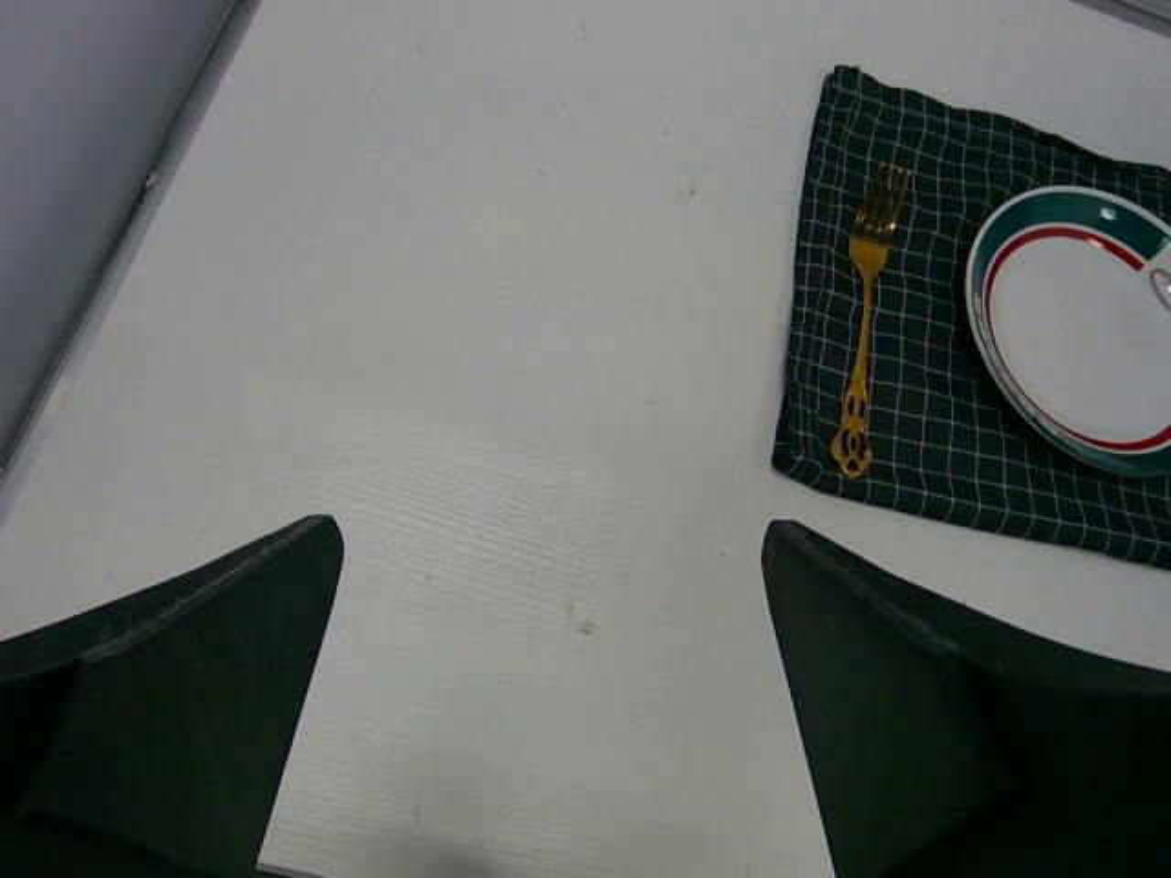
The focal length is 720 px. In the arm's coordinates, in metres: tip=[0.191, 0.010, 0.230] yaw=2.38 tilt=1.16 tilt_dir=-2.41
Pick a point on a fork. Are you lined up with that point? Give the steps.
Fork: pixel (864, 321)
Going straight down, the gripper lands at: (491, 599)
Error right in the picture ≈ 0.218 m
Error up in the picture ≈ 0.167 m
Picture right, in the arm's axes = (cos(yaw), sin(yaw)) = (cos(2.38), sin(2.38)) = (-0.724, 0.690)
Picture up, in the arm's axes = (-sin(yaw), cos(yaw)) = (-0.690, -0.724)
Move = error right * picture right + error up * picture up = 0.218 * (-0.724, 0.690) + 0.167 * (-0.690, -0.724) = (-0.273, 0.030) m
Target = tip + move = (0.191, 0.010) + (-0.273, 0.030) = (-0.082, 0.040) m
Length of the move = sqrt((-0.273)^2 + 0.030^2) = 0.275 m
Lined up (within 0.02 m)? 0.275 >= 0.02, so no
